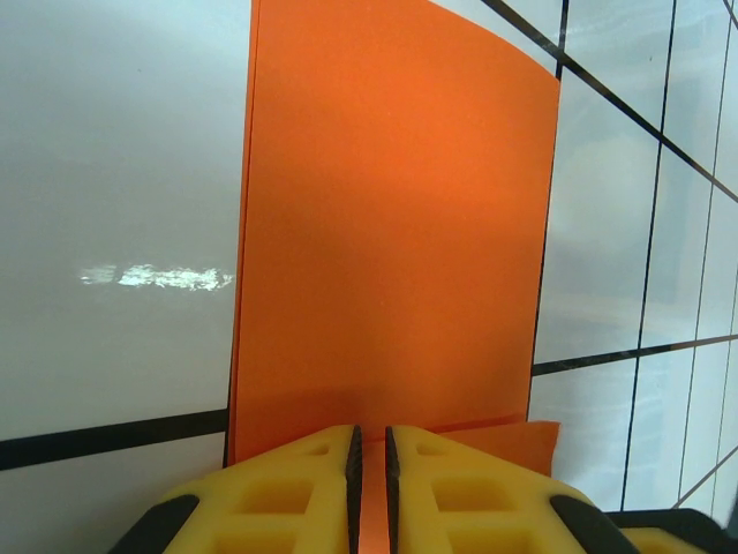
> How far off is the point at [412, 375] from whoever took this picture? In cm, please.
10.7 cm or so.
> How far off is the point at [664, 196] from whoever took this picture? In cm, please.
The point at [664, 196] sits about 21.8 cm away.
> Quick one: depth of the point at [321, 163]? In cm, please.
8.6 cm or so.
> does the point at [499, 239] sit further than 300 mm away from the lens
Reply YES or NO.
NO.
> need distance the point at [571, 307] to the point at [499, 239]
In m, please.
I get 0.053 m.
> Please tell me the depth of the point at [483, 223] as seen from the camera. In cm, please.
About 12.2 cm.
